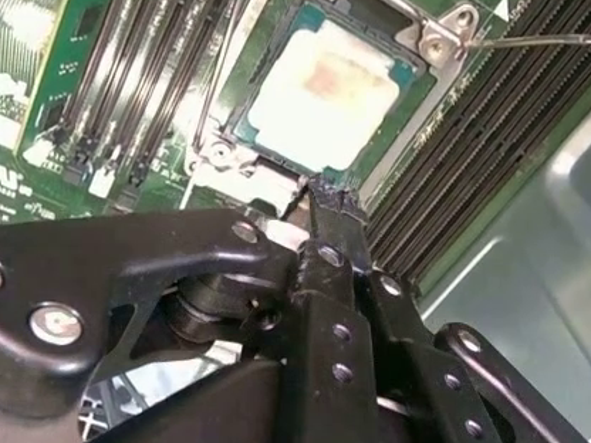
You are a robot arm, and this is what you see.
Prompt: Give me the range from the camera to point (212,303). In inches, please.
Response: 4.2 in

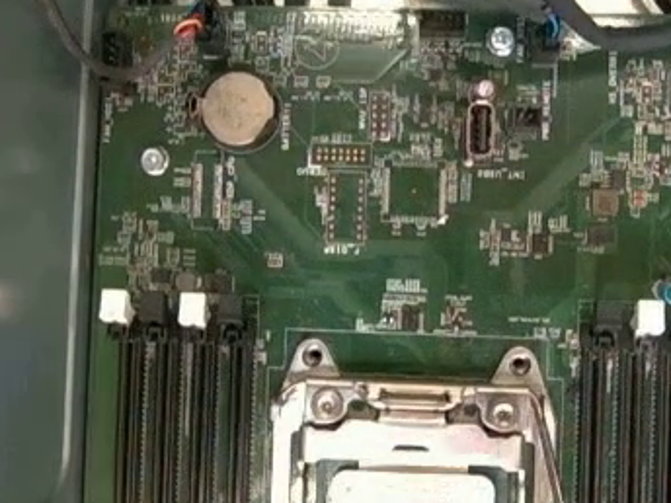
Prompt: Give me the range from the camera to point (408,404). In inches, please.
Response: 8.0 in

